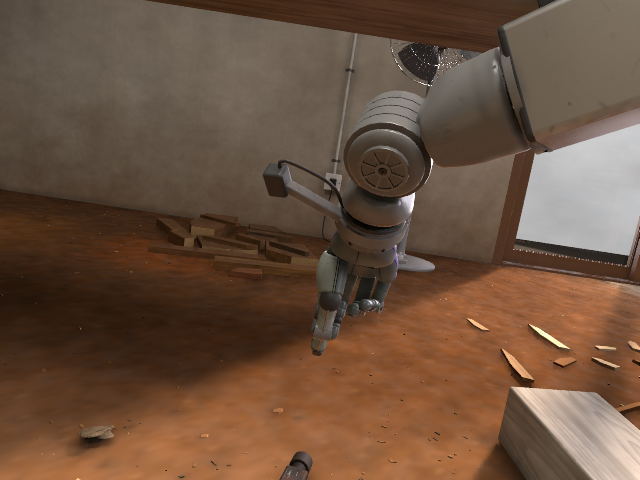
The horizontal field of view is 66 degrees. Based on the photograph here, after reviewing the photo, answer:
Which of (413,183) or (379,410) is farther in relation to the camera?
(379,410)

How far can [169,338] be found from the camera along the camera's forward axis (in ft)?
3.45

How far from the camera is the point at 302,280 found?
1.70 meters

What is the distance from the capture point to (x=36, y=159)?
255.1cm

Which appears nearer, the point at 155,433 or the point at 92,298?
the point at 155,433

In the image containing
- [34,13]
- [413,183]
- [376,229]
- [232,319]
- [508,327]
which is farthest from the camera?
[34,13]

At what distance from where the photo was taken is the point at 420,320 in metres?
1.46

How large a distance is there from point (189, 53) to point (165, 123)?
368 mm

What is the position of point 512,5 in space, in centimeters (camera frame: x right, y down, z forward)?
(21.6, -26.4, 55.2)

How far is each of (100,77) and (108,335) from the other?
1.90 m

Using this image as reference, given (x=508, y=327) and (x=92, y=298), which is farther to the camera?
(x=508, y=327)

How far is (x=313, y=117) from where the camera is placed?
2.49 metres

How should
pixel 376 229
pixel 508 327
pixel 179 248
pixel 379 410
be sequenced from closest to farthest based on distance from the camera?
pixel 376 229, pixel 379 410, pixel 508 327, pixel 179 248

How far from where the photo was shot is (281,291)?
1.52m

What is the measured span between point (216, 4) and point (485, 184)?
6.810 ft

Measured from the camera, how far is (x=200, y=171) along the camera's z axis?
2548 mm

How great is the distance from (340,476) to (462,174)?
2085 millimetres

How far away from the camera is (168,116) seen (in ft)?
8.21

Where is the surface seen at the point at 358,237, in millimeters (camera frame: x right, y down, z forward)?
(33, -2, 420)

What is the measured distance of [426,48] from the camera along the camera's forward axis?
2063 millimetres

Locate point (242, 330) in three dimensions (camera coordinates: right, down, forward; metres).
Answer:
(-0.183, 0.214, 1.159)

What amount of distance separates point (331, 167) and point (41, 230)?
1.35 m

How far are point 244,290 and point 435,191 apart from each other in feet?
4.62
